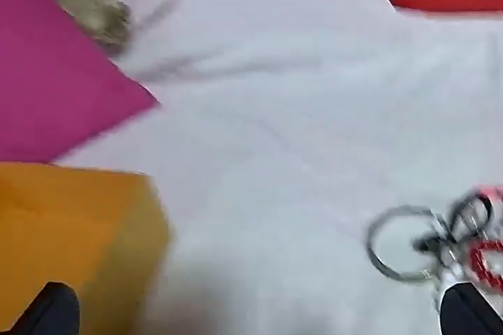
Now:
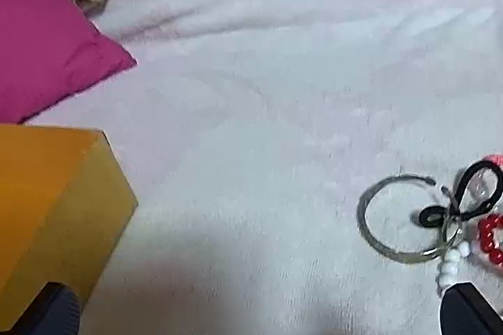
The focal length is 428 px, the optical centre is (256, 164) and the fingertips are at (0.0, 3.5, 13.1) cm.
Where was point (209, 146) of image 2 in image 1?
[231, 184]
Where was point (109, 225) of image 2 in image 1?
[149, 258]
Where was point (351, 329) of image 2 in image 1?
out of view
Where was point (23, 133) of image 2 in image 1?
[65, 172]
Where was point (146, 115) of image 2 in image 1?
[172, 156]
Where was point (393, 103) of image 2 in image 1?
[395, 140]
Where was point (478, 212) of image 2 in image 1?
[469, 238]
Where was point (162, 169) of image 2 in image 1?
[192, 205]
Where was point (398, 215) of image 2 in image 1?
[400, 241]
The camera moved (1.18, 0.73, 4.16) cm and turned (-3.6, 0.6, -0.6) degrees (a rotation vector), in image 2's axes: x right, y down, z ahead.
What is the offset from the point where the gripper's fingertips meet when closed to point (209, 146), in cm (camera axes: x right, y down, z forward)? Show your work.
Same point in image 1: (231, 184)
Lens distortion: too large to triangulate
Depth: about 31.8 cm
Right of the camera = (x - centre x) * depth / focal length = (209 - 256) * 31.8 / 428 = -3.5 cm
Down from the camera = (y - centre y) * depth / focal length = (146 - 164) * 31.8 / 428 = -1.3 cm
Offset = (right, down, depth) - fingertips = (-3.5, -1.3, 31.8) - (0.0, 3.5, 13.1) = (-3.5, -4.8, 18.7) cm
Is that point where the fingertips would close? no
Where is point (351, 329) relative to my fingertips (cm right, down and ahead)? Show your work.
Same point in image 1: out of view, so can't triangulate
Depth: about 19.7 cm
Right of the camera: about 4.7 cm
Down from the camera: about 8.2 cm
Offset = (right, down, depth) - fingertips = (4.7, 8.2, 19.7) - (0.0, 3.5, 13.1) = (4.7, 4.7, 6.6) cm
Is that point where the fingertips would close? no
